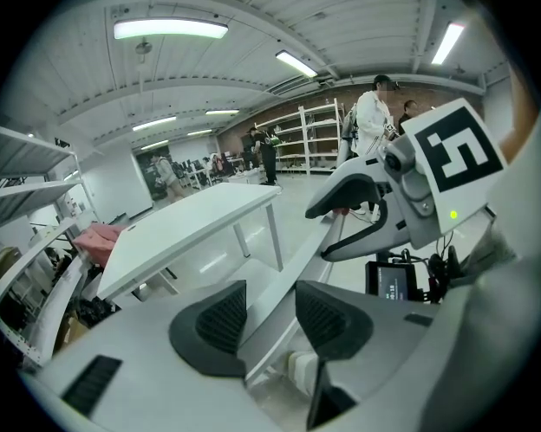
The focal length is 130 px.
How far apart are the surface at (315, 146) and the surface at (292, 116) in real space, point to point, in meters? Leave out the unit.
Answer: 1.20
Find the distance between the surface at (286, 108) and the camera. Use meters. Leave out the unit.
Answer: 3.74
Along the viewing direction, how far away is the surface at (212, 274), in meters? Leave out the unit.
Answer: 1.17
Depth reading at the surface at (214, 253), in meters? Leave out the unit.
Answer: 1.45
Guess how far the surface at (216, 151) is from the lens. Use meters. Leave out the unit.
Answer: 5.67
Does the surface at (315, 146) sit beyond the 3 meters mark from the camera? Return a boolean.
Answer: true
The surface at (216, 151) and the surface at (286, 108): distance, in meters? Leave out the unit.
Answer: 3.76
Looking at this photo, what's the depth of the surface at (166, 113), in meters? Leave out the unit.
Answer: 2.84
